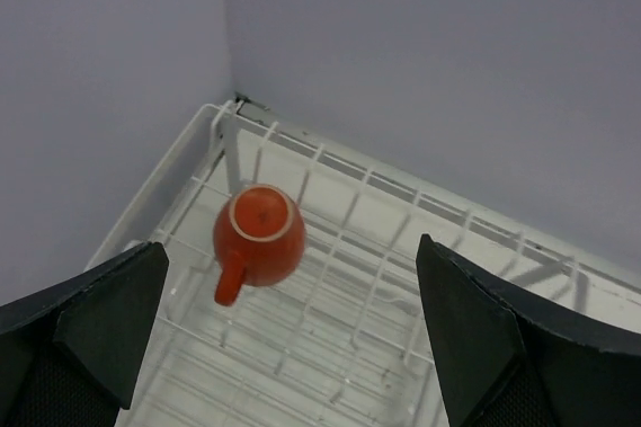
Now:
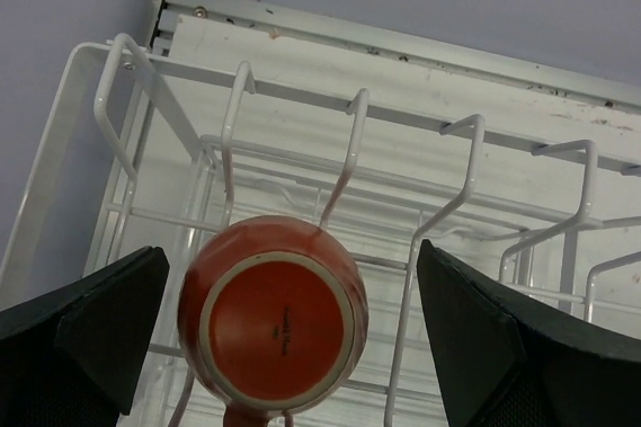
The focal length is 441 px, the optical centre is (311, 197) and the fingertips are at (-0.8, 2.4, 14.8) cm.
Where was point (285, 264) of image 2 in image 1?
[270, 192]
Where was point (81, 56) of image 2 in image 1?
[204, 111]
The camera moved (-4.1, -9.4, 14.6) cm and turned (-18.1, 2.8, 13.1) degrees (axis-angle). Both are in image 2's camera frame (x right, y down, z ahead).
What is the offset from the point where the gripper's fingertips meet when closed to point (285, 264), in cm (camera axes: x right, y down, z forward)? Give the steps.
Same point in image 1: (270, 192)
Lens distortion: small
With the camera's turn undone = (270, 192) rotated by (18.1, -2.8, -13.1) degrees = (229, 61)
Disparity in y = 61 - 264 = -203 px
Pixels from centre = 61 - 197 = -136 px
Depth = (focal length * move down - pixels from centre * move ahead) / disparity = (441 * (-9.4) - (-136) * 14.6) / (-203) = (-4145.4 - (-1985.6)) / (-203) = -2159.8 / (-203) = 10.6 cm
Right of the camera = (x - centre x) * depth / focal length = (285 - 311) * 10.6 / 441 = -0.6 cm
Down from the camera = (y - centre y) * depth / focal length = (264 - 197) * 10.6 / 441 = 1.6 cm
Offset = (right, down, depth) - fingertips = (-0.6, 1.6, 10.6) - (-0.8, 2.4, 14.8) = (0.2, -0.8, -4.2) cm
Is that point where the fingertips would close? no
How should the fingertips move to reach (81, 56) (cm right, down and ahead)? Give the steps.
Same point in image 1: (204, 111)
Lens distortion: small
With the camera's turn undone = (204, 111) rotated by (18.1, -2.8, -13.1) degrees = (131, -16)
Disparity in y = -16 - 56 = -72 px
Pixels from centre = -16 - 197 = -213 px
Depth = (focal length * move down - pixels from centre * move ahead) / disparity = (441 * (-9.4) - (-213) * 14.6) / (-72) = (-4145.4 - (-3109.8)) / (-72) = -1035.6 / (-72) = 14.4 cm
Right of the camera = (x - centre x) * depth / focal length = (81 - 311) * 14.4 / 441 = -7.5 cm
Down from the camera = (y - centre y) * depth / focal length = (56 - 197) * 14.4 / 441 = -4.6 cm
Offset = (right, down, depth) - fingertips = (-7.5, -4.6, 14.4) - (-0.8, 2.4, 14.8) = (-6.7, -7.0, -0.4) cm
Is that point where the fingertips would close? no
